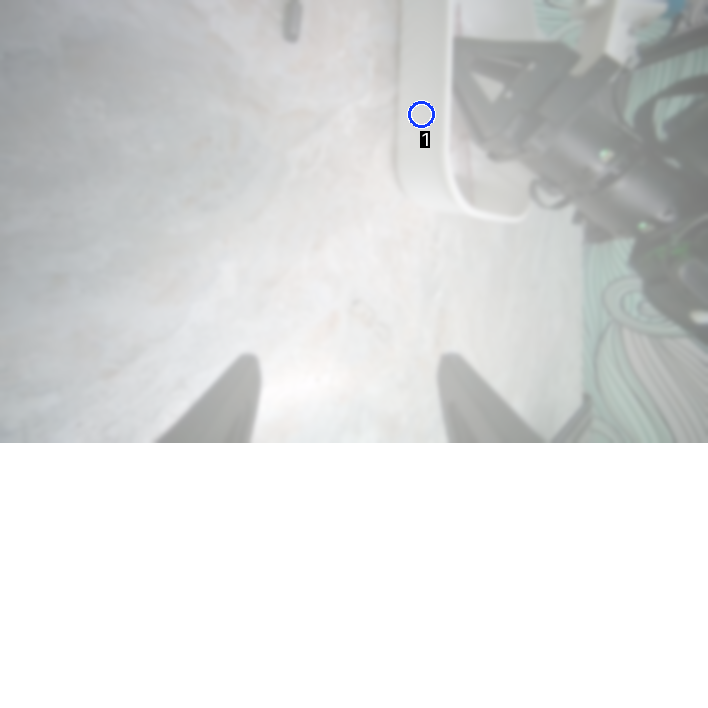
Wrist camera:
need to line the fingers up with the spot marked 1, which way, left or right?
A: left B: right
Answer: B
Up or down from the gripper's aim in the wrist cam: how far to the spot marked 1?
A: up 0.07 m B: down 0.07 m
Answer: A
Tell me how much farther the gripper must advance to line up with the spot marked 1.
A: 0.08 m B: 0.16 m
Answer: B
